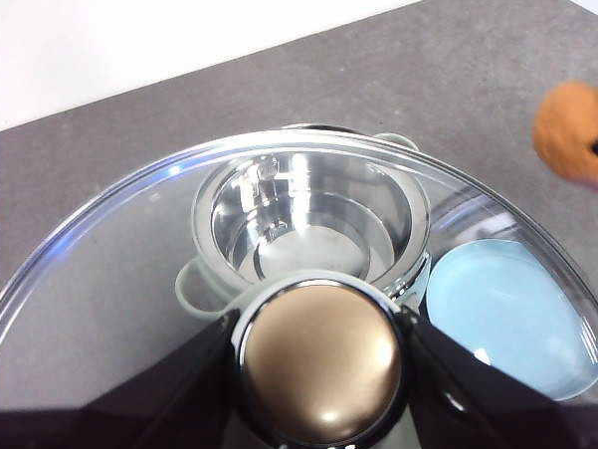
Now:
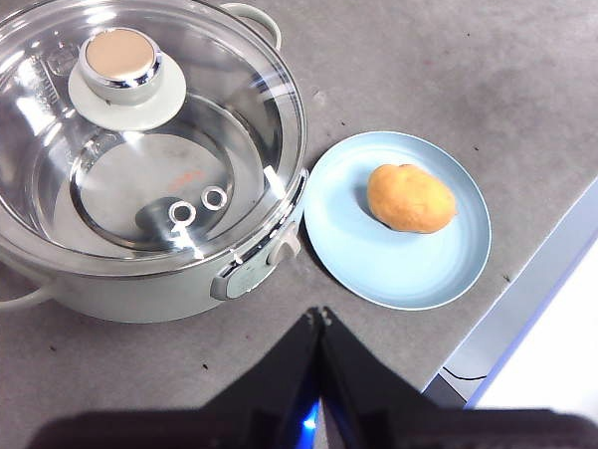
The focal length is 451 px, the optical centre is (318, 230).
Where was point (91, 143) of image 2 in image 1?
[273, 226]
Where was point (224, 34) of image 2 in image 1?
[377, 157]
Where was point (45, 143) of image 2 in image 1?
[247, 218]
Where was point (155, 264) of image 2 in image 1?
hidden
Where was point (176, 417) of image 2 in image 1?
on the gripper
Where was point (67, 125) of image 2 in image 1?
[261, 211]
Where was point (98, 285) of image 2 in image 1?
hidden
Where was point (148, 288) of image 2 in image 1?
hidden
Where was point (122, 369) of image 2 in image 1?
hidden
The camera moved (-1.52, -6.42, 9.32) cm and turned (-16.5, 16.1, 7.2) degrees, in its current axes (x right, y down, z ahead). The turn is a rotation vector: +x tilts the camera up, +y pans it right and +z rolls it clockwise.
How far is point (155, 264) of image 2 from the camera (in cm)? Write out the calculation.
Match in image 1: hidden, so can't triangulate
Depth by eye ~ 28.5 cm
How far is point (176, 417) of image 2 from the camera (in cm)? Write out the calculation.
Match in image 1: it moves with the camera, so can't triangulate
Depth by eye ~ 5.6 cm
